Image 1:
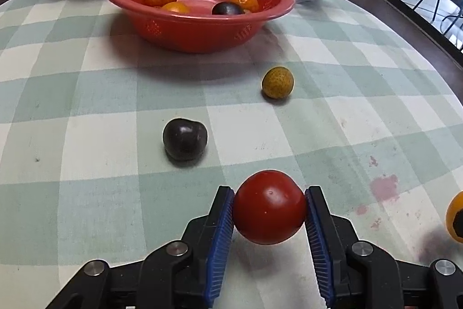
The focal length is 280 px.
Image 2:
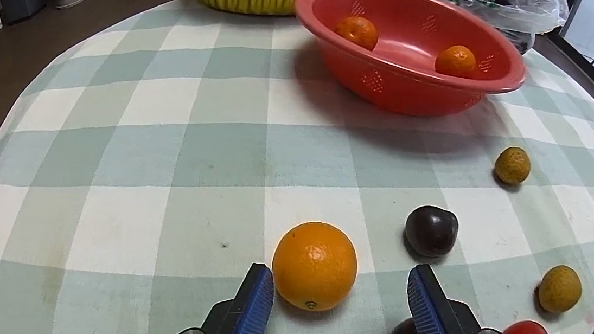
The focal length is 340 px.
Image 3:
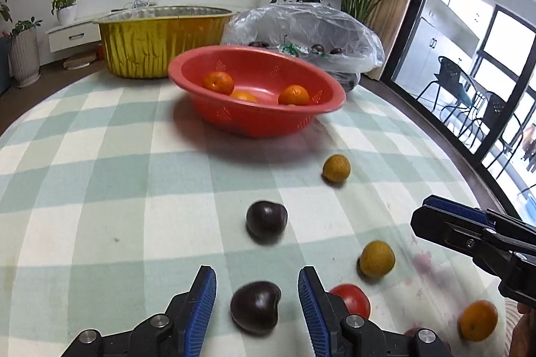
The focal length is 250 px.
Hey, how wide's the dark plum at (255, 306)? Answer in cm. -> about 2.6 cm
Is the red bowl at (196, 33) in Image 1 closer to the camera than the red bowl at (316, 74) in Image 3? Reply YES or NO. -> YES
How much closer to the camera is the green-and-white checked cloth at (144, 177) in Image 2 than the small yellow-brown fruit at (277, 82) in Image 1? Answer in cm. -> 5.1 cm
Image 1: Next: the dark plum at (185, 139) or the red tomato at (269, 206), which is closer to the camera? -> the red tomato
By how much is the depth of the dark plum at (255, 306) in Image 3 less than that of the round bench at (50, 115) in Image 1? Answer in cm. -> 4.1 cm
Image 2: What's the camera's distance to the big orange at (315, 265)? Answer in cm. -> about 12.4 cm
